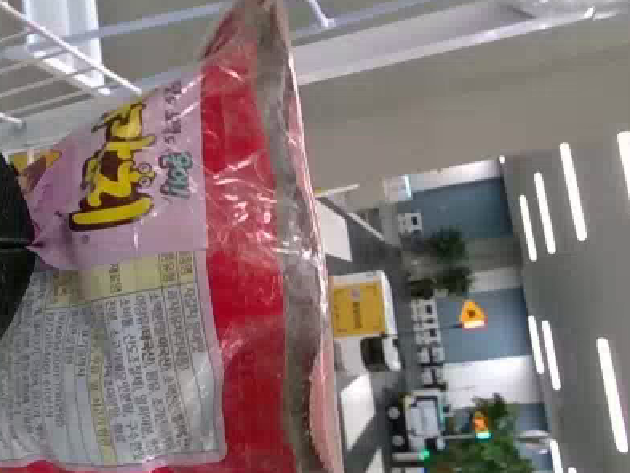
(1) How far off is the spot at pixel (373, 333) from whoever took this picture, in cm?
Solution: 446.1cm.
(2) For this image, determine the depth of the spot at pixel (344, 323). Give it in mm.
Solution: 4571mm.
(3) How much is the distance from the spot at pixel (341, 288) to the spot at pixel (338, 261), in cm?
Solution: 209.0cm.
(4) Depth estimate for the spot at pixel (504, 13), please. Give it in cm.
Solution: 29.8cm.
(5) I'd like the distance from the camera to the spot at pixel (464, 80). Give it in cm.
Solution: 131.0cm.
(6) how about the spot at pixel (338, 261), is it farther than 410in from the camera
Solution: No.
